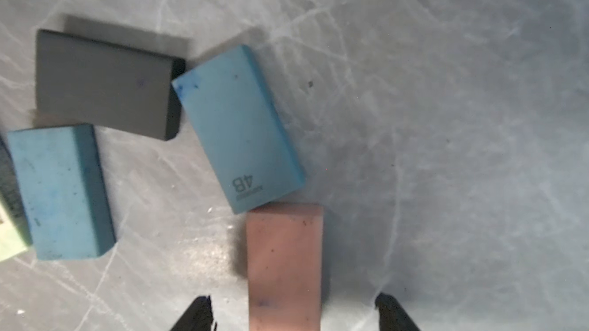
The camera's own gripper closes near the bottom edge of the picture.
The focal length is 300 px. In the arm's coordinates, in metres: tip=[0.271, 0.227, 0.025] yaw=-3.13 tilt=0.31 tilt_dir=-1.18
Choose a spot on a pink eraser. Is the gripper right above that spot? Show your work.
Pink eraser: pixel (283, 275)
Where the gripper would land: (298, 304)
Gap right in the image ~ -0.005 m
Gap up in the image ~ 0.010 m
Image right, in the arm's axes = (cos(yaw), sin(yaw)) = (cos(-3.13), sin(-3.13)) = (-1.000, -0.012)
Image up, in the arm's axes = (-sin(yaw), cos(yaw)) = (0.012, -1.000)
Move = gap right * image right + gap up * image up = -0.005 * (-1.000, -0.012) + 0.010 * (0.012, -1.000) = (0.005, -0.010) m
Target = tip + move = (0.271, 0.227) + (0.005, -0.010) = (0.276, 0.217) m
Length of the move = sqrt(0.005**2 + (-0.010)**2) = 0.011 m
Lined up (within 0.02 m)? 0.011 < 0.02, so yes
